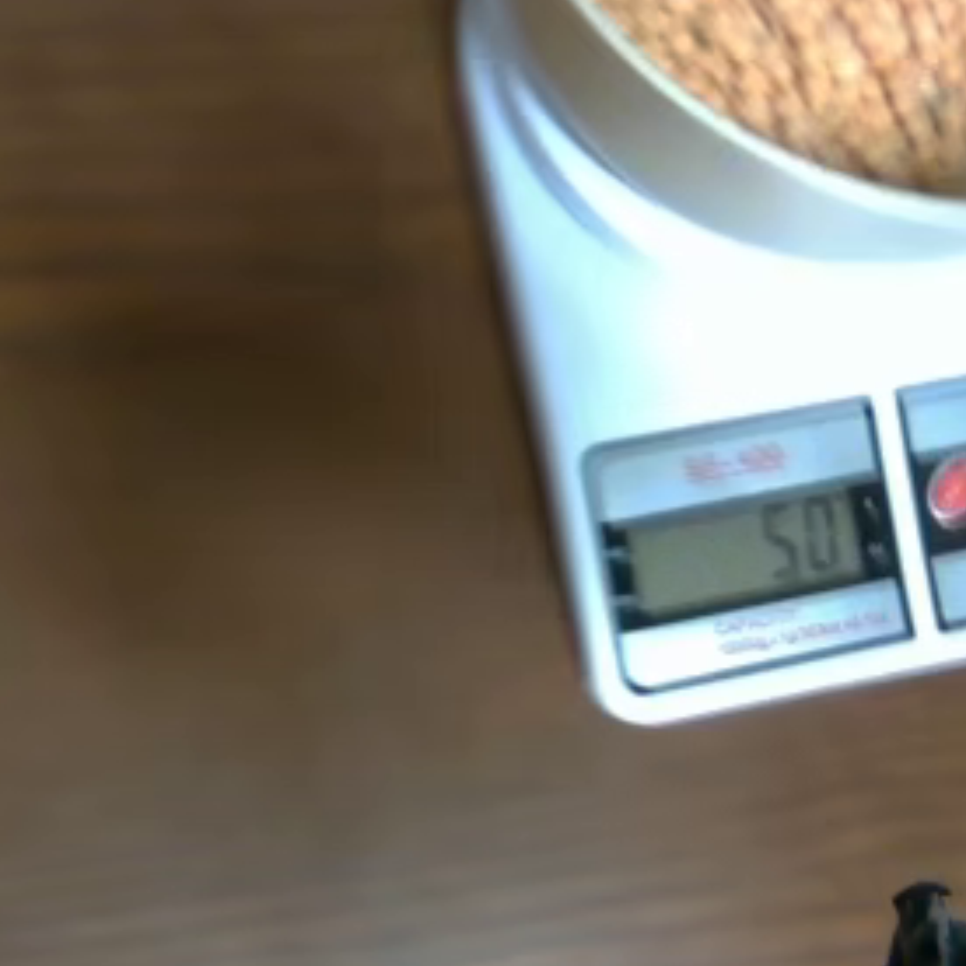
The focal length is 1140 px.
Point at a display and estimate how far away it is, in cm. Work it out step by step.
Pixel: (764, 554)
Edge pixels: (635, 575), (855, 531)
Apparent span = sqrt((855 - 635)^2 + (575 - 531)^2) = 224 px
Physical span: about 5.1 cm
Distance = focal length * physical span / apparent span = 1140 * 5.1 / 224 = 26.0 cm
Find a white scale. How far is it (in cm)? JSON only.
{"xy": [880, 470], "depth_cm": 25.2}
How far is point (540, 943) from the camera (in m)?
0.26
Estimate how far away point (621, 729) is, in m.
0.26
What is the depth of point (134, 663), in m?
0.26
